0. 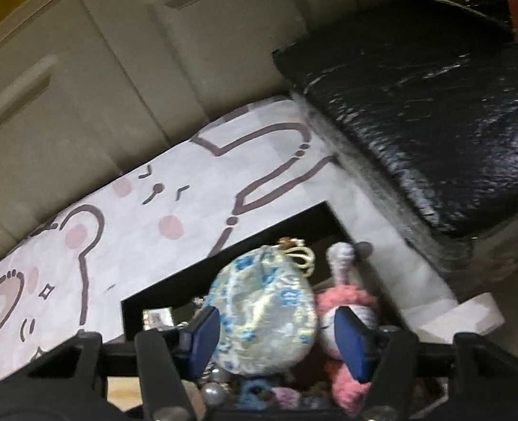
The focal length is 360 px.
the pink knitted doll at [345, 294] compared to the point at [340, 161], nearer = pink knitted doll at [345, 294]
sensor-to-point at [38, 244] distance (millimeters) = 515
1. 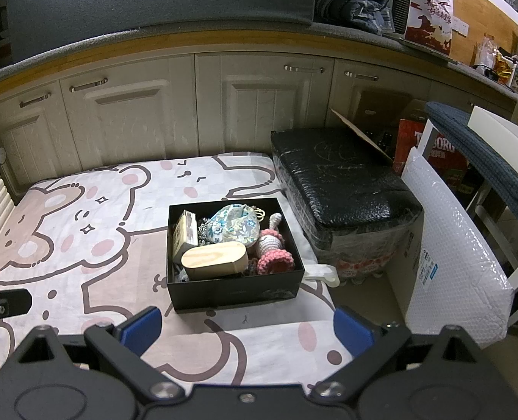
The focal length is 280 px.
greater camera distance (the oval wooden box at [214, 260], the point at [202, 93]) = point at [202, 93]
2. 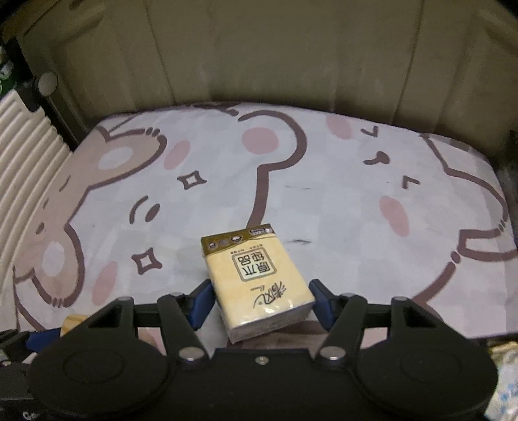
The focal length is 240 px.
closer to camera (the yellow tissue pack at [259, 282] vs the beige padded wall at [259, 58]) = yellow tissue pack
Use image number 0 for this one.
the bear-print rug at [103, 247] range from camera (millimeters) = 451
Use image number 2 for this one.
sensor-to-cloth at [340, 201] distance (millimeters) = 231
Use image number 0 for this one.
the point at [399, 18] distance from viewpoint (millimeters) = 396
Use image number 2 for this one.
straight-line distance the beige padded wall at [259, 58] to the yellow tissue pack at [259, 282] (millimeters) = 289
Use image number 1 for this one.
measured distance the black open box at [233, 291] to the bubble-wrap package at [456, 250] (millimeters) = 399
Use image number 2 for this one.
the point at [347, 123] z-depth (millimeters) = 286
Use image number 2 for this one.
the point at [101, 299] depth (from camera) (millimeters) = 193
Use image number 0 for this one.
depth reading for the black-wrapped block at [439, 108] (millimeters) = 291
